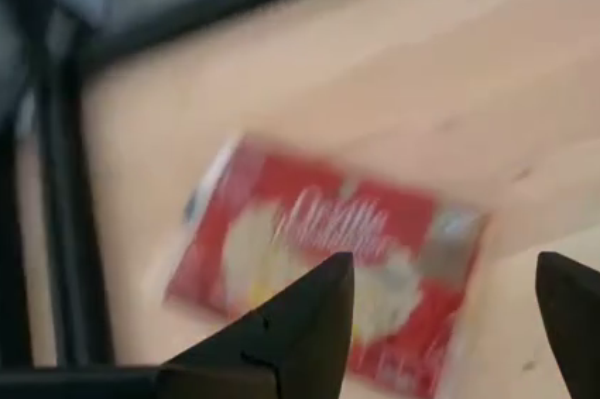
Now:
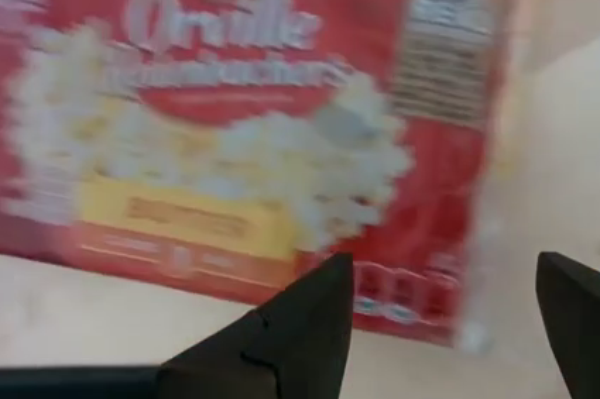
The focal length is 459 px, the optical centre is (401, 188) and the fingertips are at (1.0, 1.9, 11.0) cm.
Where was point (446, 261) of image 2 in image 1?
[435, 356]
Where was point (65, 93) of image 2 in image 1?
[256, 235]
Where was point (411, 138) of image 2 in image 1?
[425, 287]
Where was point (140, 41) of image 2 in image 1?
[299, 216]
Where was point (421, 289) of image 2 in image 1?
[420, 369]
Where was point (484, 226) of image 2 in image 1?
[461, 341]
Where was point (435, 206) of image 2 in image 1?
[433, 325]
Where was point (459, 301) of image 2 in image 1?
[438, 380]
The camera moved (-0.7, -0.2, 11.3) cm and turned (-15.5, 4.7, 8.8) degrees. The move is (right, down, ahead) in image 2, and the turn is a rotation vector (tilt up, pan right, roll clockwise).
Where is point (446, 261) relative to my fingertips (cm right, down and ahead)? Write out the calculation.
Same point in image 1: (435, 356)
Lens distortion: small
Without the rotation = (435, 356) rotated by (15.5, -4.7, -8.8) degrees = (411, 221)
Shift in y = 221 - 261 = -40 px
Pixels from centre = 221 - 188 = 33 px
Depth = (focal length * move down - pixels from centre * move ahead) / shift = (459 * (-0.2) - 33 * 11.3) / (-40) = (-91.8 - 372.9) / (-40) = -464.7 / (-40) = 11.6 cm
Right of the camera = (x - centre x) * depth / focal length = (446 - 401) * 11.6 / 459 = 1.1 cm
Down from the camera = (y - centre y) * depth / focal length = (261 - 188) * 11.6 / 459 = 1.8 cm
Offset = (right, down, depth) - fingertips = (1.1, 1.8, 11.6) - (1.0, 1.9, 11.0) = (0.1, -0.1, 0.6) cm
Would closing now pinch that exact spot? maybe
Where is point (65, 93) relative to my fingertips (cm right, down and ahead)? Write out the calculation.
Same point in image 1: (256, 235)
Lens distortion: small
Without the rotation = (256, 235) rotated by (15.5, -4.7, -8.8) degrees = (213, 135)
Shift in x = 213 - 65 = 148 px
Pixels from centre = 213 - 401 = -188 px
Depth = (focal length * move right - pixels from centre * move ahead) / shift = (459 * (-0.7) - (-188) * 11.3) / 148 = (-321.3 - (-2124.4)) / 148 = 1803.1 / 148 = 12.2 cm
Right of the camera: about -9.1 cm
Down from the camera: about -2.6 cm
Offset = (right, down, depth) - fingertips = (-9.1, -2.6, 12.2) - (1.0, 1.9, 11.0) = (-10.1, -4.5, 1.2) cm
Would closing now pinch that exact spot? no
